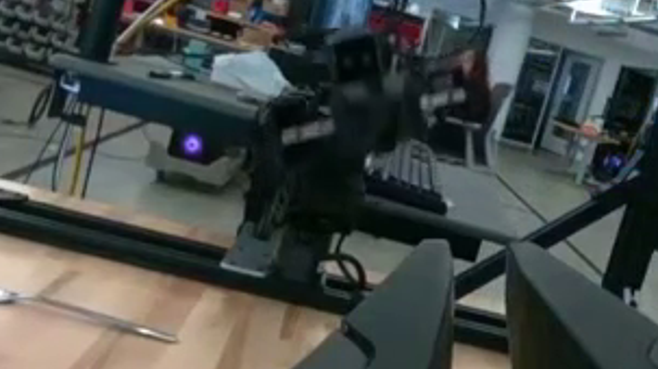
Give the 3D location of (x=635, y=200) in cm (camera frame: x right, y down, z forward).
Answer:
(33.4, 1.8, 73.3)

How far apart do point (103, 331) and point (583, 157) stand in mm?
4508

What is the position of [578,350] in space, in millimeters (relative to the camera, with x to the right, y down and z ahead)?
(26, 17, 71)

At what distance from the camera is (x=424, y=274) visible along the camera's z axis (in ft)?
0.303

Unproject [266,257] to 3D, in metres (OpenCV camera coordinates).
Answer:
(-0.061, 0.072, 0.727)

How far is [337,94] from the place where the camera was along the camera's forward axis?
59.0cm

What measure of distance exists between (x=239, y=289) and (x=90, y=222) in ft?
0.618

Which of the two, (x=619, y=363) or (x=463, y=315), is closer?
(x=619, y=363)

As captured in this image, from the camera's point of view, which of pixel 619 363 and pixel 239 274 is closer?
pixel 619 363

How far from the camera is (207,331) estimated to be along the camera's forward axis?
0.592 meters

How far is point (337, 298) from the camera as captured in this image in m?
0.682

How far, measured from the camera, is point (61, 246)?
2.280 ft

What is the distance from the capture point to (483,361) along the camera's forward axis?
0.627 m

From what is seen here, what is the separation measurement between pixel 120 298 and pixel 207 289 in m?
0.077

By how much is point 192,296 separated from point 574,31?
4644 millimetres

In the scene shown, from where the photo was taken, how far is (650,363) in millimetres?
64

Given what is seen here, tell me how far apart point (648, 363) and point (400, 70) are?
526 mm

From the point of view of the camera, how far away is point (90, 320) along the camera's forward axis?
575 mm

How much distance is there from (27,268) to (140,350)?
159 mm

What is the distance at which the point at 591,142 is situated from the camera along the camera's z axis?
182.55 inches
